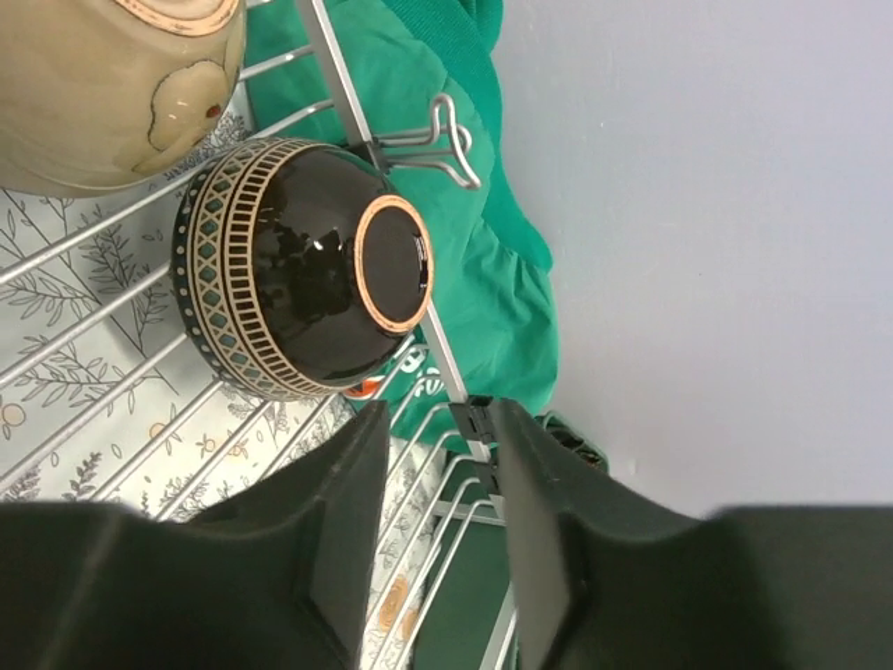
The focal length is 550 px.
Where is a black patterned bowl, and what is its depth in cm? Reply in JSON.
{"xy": [302, 268], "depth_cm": 18.3}
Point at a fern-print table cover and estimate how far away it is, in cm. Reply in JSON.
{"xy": [48, 299], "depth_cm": 19.9}
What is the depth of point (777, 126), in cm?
37.2
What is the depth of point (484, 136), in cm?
32.1
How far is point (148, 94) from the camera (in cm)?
12.9
